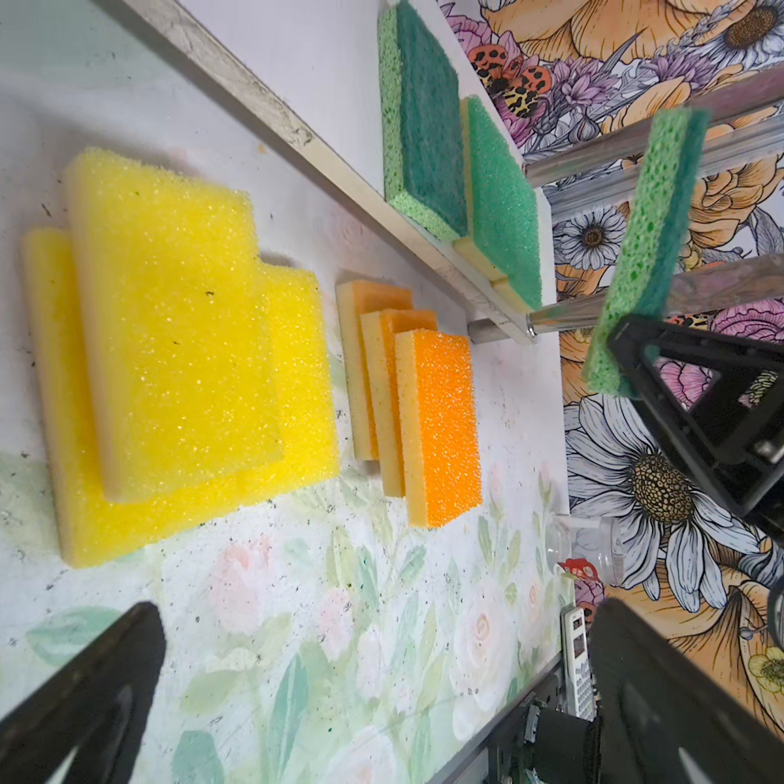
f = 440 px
Input: how far should the hand go to the side and up or down to be in front of the dark green sponge at 502,243
In cm, please. Return JSON. Use signs: + is right and down.
Output: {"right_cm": 10.1, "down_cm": -2.1}
Input: how far sideways is the orange sponge at 432,357 from the tool tip
In cm, please. Return JSON. Positive means right.
Output: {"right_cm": 3.7}
Input: Forward gap along the tool axis between gripper tips and the dark green sponge at 502,243 in cm? Return JSON.
Output: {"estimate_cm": 29.2}
Input: How far is the orange sponge at 432,357 in front of your fingers, counting only the gripper's forward direction in cm? Return JSON.
Output: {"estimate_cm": 19.8}
